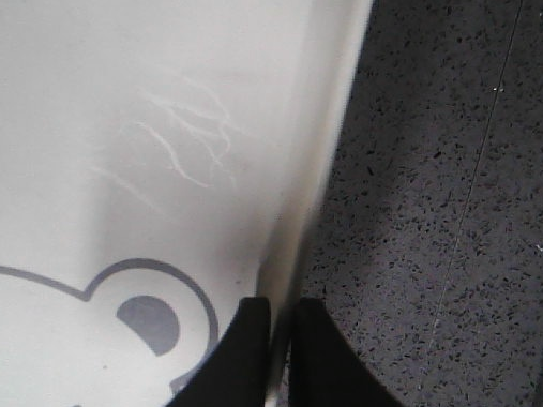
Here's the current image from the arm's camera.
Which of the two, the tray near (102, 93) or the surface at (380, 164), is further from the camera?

The surface at (380, 164).

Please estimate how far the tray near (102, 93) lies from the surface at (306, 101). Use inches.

2.0 inches.

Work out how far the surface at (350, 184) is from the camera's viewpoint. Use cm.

25.8 centimeters.

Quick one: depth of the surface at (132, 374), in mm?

153 millimeters.

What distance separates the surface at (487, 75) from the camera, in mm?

255 millimeters.

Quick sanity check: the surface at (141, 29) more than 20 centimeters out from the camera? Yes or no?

No.

